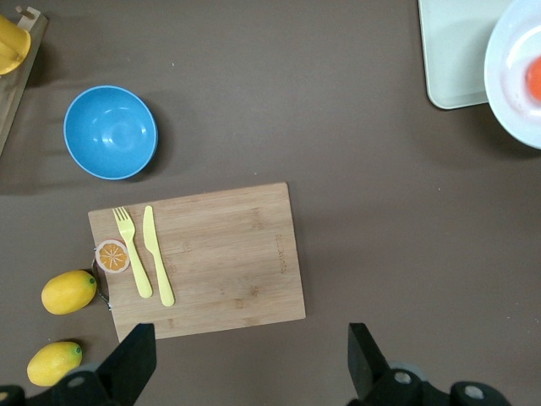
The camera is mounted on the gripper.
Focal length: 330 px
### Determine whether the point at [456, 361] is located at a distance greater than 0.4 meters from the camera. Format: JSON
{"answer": true}

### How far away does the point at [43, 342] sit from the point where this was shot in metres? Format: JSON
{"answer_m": 0.576}

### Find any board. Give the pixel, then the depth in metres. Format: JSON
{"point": [220, 262], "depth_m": 0.547}

